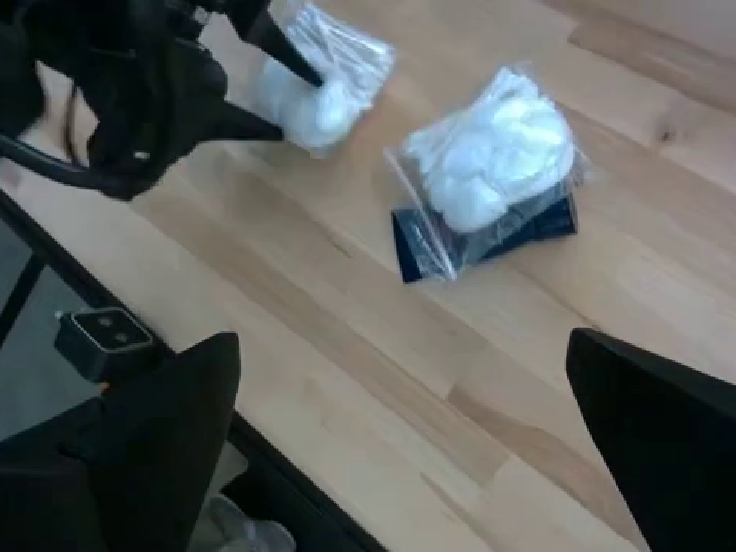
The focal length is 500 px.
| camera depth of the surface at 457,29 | 30.1 centimeters |
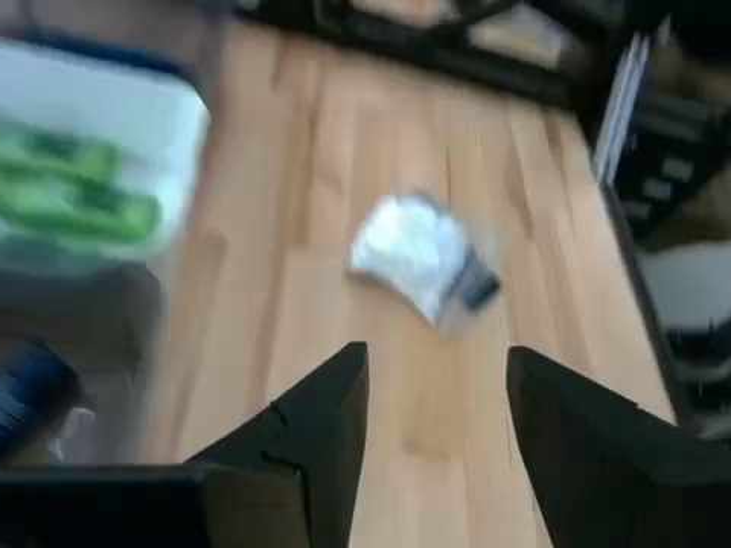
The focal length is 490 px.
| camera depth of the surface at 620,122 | 53.1 centimeters |
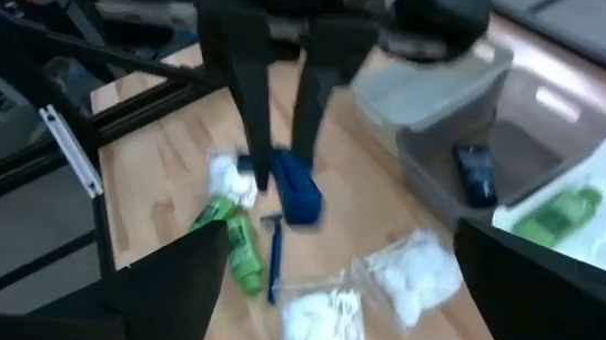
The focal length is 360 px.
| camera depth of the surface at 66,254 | 161.0 centimeters |
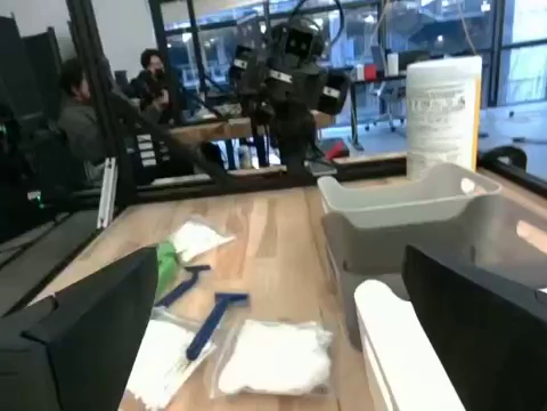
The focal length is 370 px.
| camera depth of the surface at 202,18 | 353.3 centimeters |
